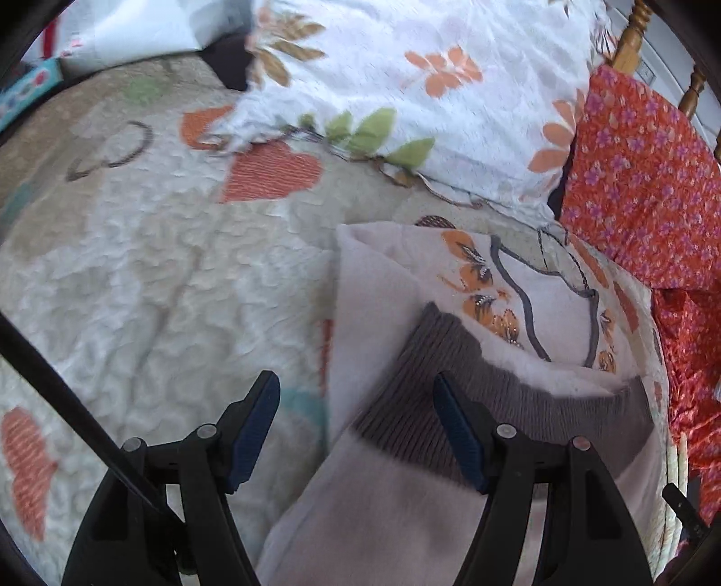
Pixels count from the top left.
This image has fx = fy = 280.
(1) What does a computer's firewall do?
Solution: Filters network traffic to block unwanted connections
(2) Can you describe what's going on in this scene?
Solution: A pale pink garment with a dark ribbed band and orange floral decoration lies on a cream quilted bedspread with red heart shapes. Behind it are a white pillow with a leaf and flower print and some red patterned fabric. Black gripper fingers reach in from the bottom of the view.
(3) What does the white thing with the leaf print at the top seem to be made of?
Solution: Fabric
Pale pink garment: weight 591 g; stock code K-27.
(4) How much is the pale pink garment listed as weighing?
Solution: 591 g
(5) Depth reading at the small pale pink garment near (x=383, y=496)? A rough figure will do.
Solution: approximately 0.09 metres
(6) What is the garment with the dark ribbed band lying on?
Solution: A quilted bedspread
